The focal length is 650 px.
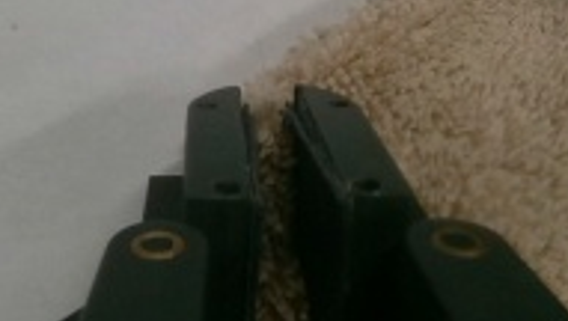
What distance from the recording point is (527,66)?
0.430 ft

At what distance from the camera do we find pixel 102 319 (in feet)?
0.188

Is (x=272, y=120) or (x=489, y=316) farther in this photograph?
(x=272, y=120)

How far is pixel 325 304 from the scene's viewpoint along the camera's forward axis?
0.269 feet

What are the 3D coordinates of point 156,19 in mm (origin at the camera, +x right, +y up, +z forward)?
(-25, 27, 122)

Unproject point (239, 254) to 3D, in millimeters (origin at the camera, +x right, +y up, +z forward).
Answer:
(-5, -11, 76)

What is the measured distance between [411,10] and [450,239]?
67 mm

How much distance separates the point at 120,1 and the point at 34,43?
0.019m

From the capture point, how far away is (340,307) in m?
0.077

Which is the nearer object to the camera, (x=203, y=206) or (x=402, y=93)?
(x=203, y=206)

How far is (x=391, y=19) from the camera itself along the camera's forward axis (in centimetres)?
12.4

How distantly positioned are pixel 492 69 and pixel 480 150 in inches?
0.79

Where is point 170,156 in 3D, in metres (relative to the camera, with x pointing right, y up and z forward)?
(-0.020, 0.001, 0.113)

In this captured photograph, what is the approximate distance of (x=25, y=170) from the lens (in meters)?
0.103

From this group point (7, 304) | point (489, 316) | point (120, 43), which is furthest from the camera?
point (120, 43)

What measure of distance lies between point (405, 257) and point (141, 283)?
28 millimetres

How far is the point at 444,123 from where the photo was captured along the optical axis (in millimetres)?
114

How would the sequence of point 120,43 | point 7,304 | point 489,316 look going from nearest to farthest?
point 489,316 → point 7,304 → point 120,43

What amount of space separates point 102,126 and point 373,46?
51 millimetres

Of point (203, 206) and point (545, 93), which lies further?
point (545, 93)

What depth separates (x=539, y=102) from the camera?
127 mm

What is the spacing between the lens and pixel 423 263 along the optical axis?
0.068 meters
